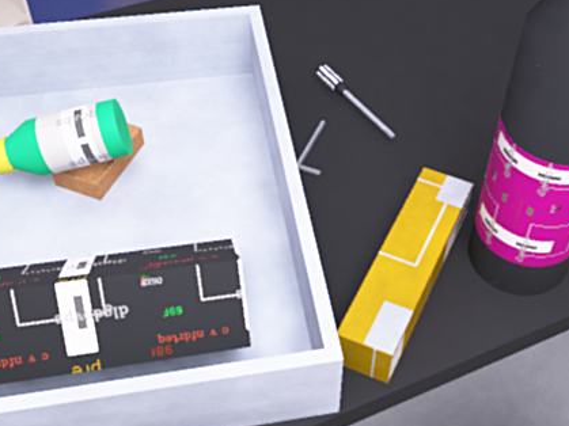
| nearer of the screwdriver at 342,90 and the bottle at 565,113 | the bottle |
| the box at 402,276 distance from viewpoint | 26.6 inches |
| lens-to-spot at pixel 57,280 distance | 24.0 inches |
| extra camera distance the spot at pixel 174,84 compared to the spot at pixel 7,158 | 5.3 inches |
